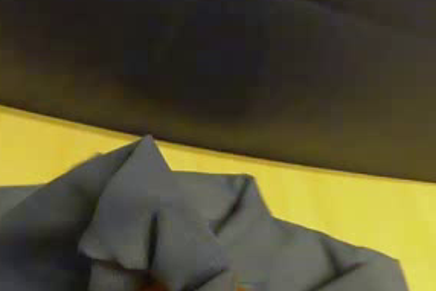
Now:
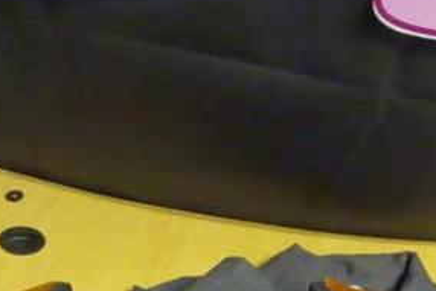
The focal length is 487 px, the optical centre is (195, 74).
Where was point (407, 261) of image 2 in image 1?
[243, 187]
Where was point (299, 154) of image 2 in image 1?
[93, 43]
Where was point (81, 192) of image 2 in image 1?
out of view
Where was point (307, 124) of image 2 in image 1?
[95, 5]
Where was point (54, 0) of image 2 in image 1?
out of view
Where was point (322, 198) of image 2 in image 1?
[131, 99]
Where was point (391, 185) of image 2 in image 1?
[213, 88]
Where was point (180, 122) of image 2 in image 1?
out of view
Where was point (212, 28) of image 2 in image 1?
out of view
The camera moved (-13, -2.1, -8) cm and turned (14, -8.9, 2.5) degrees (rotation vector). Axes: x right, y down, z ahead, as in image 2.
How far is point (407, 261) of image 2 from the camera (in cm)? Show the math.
Match in image 1: (243, 187)
Lens distortion: too large to triangulate
Depth by eye: about 50.3 cm
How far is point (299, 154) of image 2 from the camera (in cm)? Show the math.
Match in image 1: (93, 43)
Lens distortion: too large to triangulate
Depth by eye: about 49.1 cm
